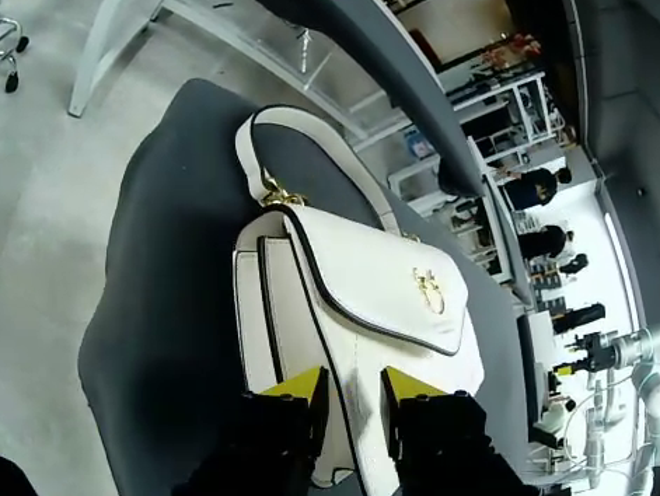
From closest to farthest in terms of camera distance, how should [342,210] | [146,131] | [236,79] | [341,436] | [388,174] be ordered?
[341,436], [342,210], [146,131], [236,79], [388,174]

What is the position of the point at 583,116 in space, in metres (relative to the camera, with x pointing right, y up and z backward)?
(3.991, 2.224, -3.102)

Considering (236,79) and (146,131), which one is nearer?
(146,131)

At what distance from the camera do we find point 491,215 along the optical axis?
1.741 metres

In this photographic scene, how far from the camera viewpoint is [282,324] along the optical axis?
124mm

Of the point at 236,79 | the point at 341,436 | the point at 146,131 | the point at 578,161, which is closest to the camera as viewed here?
the point at 341,436

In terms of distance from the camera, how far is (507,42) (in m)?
2.564

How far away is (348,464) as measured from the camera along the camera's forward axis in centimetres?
9.6

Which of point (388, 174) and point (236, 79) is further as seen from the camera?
point (388, 174)

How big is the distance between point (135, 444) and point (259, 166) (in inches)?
6.36

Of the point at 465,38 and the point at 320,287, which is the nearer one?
the point at 320,287

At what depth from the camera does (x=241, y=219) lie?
0.171m

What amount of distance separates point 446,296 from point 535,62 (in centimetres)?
417.1

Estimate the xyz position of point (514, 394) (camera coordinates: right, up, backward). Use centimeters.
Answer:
(53.1, -42.1, -66.0)

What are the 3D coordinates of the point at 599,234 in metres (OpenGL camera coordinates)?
(4.500, 0.315, -3.466)

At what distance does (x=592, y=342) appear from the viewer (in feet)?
1.795

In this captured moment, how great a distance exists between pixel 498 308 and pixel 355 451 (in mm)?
769

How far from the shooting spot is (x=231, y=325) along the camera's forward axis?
14.2 centimetres

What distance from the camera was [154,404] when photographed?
0.322 ft

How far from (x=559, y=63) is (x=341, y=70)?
3.433 meters

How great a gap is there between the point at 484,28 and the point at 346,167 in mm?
4754

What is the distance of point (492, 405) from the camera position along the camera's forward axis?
0.449m

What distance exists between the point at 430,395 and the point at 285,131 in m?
0.216
